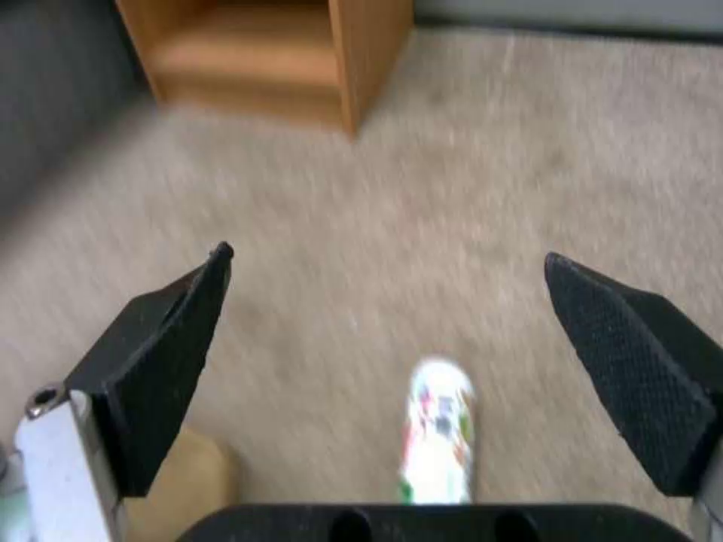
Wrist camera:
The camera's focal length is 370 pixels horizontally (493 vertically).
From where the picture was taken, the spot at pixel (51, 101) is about 532 mm away.
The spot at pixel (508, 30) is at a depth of 604 mm.
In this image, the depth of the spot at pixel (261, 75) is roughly 520 mm.
